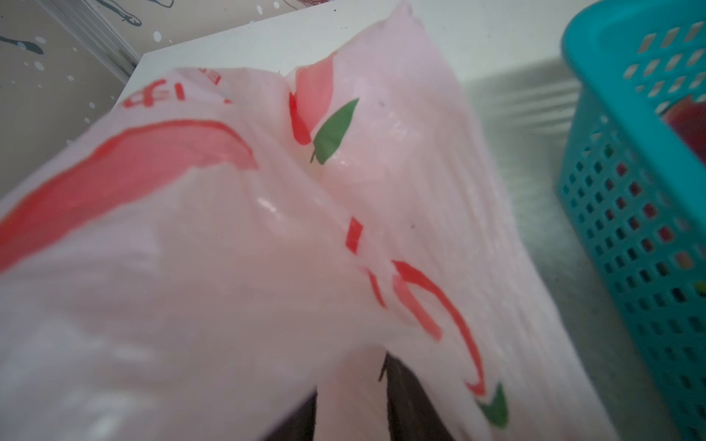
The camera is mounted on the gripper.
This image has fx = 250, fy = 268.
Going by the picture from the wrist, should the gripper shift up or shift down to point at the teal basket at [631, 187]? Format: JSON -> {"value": "up"}
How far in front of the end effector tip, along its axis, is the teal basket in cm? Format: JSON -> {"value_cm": 4.7}
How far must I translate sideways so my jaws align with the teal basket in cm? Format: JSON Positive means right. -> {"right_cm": 13.3}
